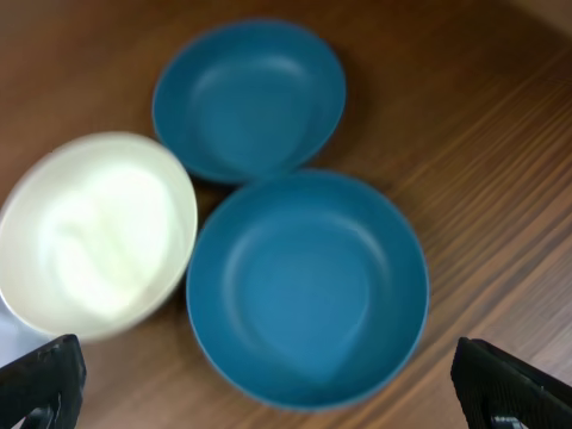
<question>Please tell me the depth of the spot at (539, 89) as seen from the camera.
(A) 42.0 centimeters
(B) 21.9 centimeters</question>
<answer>A</answer>
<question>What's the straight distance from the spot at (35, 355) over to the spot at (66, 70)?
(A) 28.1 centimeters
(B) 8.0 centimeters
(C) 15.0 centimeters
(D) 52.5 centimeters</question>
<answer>D</answer>
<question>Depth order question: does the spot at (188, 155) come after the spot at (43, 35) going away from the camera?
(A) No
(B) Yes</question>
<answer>A</answer>
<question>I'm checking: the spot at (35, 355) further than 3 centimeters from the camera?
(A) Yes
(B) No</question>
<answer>A</answer>
